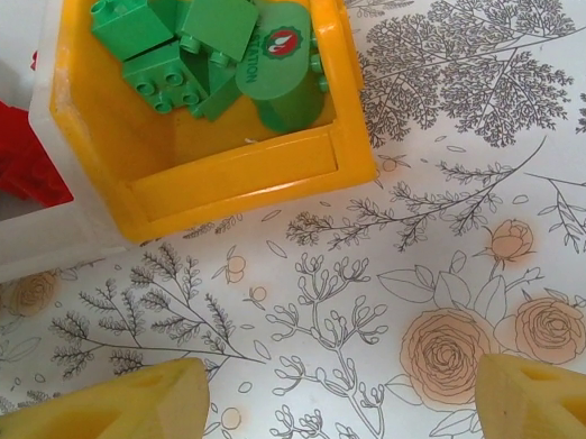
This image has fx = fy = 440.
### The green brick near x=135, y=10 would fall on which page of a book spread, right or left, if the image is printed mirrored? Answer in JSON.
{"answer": "right"}

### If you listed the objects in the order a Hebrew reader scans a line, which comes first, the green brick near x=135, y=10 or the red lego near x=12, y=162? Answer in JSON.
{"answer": "the green brick"}

